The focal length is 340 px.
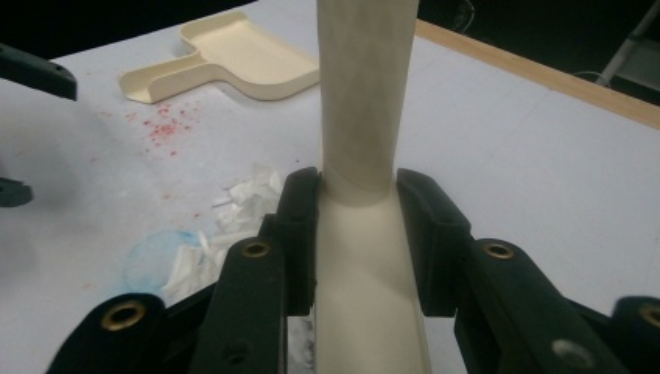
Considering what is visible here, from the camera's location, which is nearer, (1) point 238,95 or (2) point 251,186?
(2) point 251,186

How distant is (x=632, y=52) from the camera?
1.210 meters

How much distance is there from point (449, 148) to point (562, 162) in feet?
0.307

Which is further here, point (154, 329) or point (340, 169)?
point (340, 169)

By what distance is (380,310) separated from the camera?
77 mm

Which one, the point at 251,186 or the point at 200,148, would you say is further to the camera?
the point at 200,148

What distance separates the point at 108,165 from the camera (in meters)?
0.250

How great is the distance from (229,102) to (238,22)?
17.0cm

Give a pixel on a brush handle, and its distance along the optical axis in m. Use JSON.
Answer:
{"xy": [363, 100], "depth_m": 0.078}

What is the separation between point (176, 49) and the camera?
373 millimetres

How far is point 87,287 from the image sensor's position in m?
0.187

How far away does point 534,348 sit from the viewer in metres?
0.048

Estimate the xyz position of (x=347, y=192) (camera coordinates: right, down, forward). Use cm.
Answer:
(0.5, 0.2, 9.6)

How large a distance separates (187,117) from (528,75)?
0.375 metres

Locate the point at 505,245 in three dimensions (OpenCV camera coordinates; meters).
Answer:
(0.038, 0.013, 0.073)

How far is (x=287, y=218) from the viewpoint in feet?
0.259

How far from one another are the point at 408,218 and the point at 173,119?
10.35 inches

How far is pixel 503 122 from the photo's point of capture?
1.022 feet
